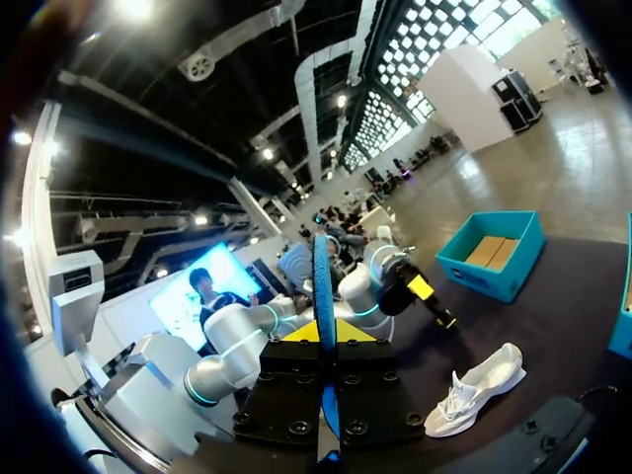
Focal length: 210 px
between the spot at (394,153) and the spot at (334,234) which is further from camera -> the spot at (394,153)
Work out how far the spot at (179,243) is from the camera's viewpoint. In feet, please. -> 18.1 ft
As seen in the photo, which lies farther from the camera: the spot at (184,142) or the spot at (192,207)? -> the spot at (192,207)
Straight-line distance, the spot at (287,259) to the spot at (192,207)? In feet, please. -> 15.2 ft
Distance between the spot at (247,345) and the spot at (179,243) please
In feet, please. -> 22.9 ft
